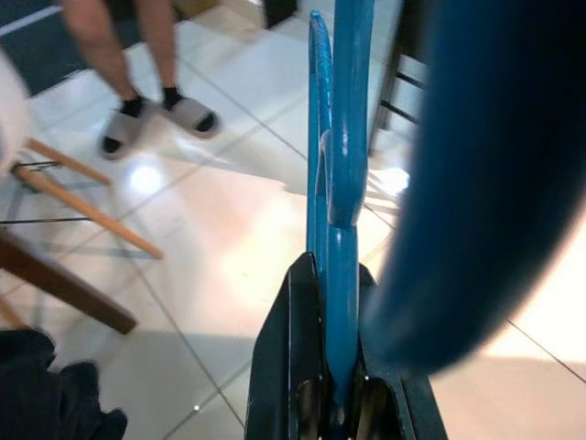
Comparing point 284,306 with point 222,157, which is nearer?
point 284,306

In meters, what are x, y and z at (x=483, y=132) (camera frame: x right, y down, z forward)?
(0.032, -0.014, 0.062)

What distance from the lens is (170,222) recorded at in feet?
3.185

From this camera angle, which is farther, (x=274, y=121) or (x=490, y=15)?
(x=274, y=121)

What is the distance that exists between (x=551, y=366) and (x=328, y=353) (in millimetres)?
861

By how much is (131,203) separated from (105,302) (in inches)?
13.53

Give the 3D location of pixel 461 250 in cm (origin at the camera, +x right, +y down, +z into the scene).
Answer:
(3.0, 0.6, 6.6)

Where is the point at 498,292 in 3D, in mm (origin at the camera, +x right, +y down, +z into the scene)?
(38, 14, 68)

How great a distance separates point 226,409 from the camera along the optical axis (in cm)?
72.7

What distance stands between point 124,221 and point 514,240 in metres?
1.062

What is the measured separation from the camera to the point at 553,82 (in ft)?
0.205

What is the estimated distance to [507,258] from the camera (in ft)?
0.214

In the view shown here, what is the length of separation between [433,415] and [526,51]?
0.065m

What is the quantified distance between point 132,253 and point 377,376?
3.212 feet

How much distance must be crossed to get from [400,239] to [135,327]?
0.900 metres

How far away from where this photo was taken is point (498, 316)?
78 mm

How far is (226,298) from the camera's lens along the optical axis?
84.1 centimetres

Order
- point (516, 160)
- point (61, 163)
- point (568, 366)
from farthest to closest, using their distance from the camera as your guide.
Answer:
1. point (61, 163)
2. point (568, 366)
3. point (516, 160)

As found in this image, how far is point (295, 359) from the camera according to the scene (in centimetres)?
6.5

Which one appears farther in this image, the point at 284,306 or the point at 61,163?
the point at 61,163

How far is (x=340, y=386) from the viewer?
0.063 metres

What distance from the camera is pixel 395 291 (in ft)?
0.228

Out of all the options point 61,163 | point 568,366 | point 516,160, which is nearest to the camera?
point 516,160
